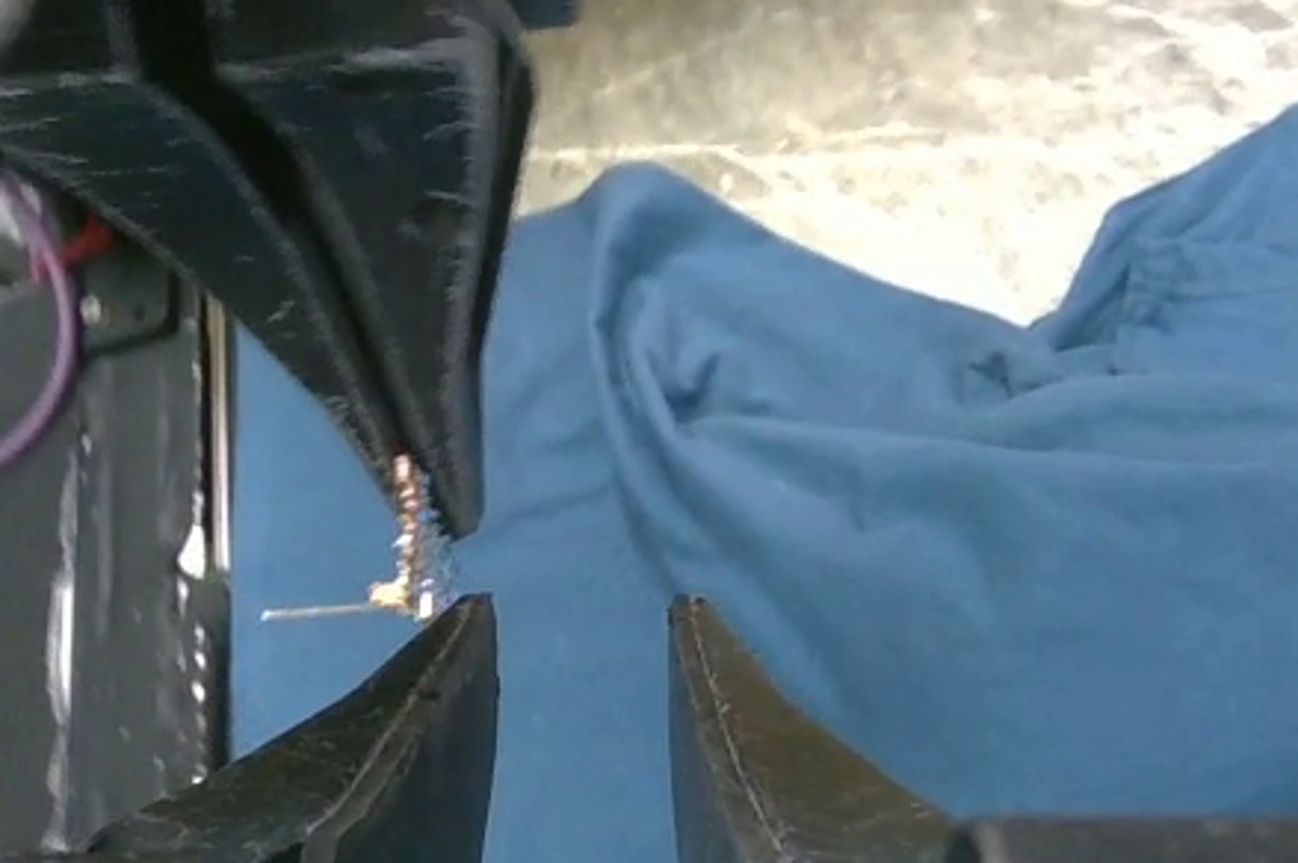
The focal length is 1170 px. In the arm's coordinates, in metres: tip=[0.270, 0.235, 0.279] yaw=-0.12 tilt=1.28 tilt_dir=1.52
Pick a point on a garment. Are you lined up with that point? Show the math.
Garment: pixel (1101, 560)
Spot straight below the gripper: (796, 836)
Gap right in the image: about 0.092 m
Gap up in the image: about 0.056 m
Image right, in the arm's axes = (cos(yaw), sin(yaw)) = (cos(-0.12), sin(-0.12)) = (0.993, -0.120)
Image up, in the arm's axes = (-sin(yaw), cos(yaw)) = (0.120, 0.993)
Move = gap right * image right + gap up * image up = 0.092 * (0.993, -0.120) + 0.056 * (0.120, 0.993) = (0.098, 0.045) m
Target = tip + move = (0.270, 0.235) + (0.098, 0.045) = (0.368, 0.280) m
Length of the move = sqrt(0.098^2 + 0.045^2) = 0.108 m
Lined up (within 0.02 m)? 0.108 >= 0.02, so no
